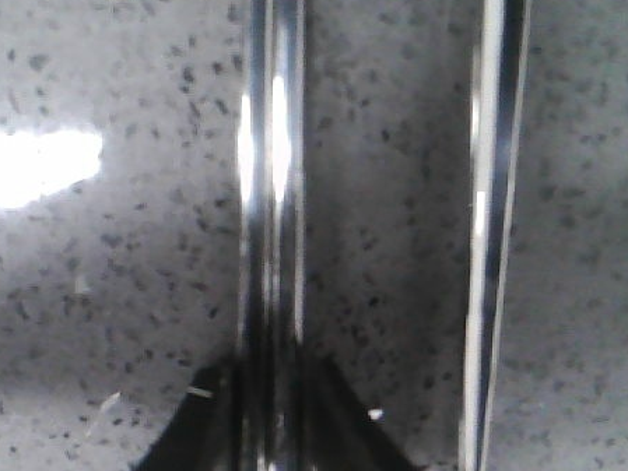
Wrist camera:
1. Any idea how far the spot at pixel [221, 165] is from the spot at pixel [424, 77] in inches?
Around 1.4 inches.
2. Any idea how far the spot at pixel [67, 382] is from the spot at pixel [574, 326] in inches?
Around 3.6 inches.
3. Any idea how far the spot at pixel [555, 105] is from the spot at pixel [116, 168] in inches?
Around 2.8 inches.
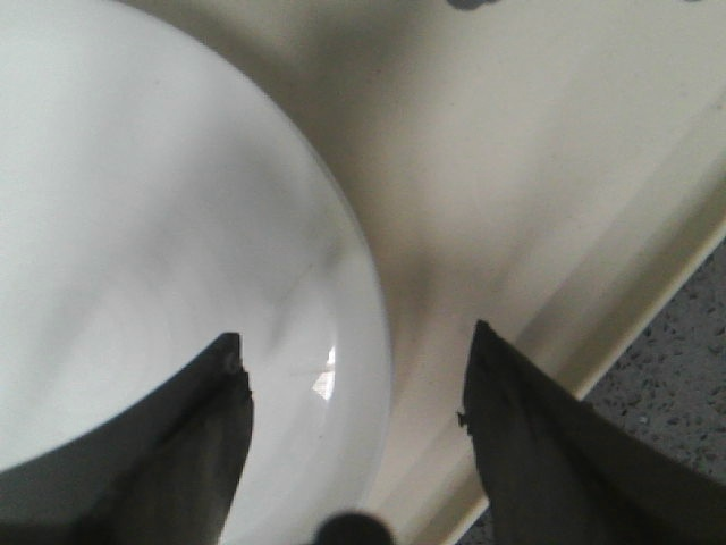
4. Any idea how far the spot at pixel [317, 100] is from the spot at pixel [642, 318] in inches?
Around 4.0 inches.
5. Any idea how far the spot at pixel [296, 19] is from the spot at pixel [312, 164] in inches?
Around 1.5 inches.
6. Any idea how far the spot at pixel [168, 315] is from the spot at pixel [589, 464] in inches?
Around 4.6 inches.
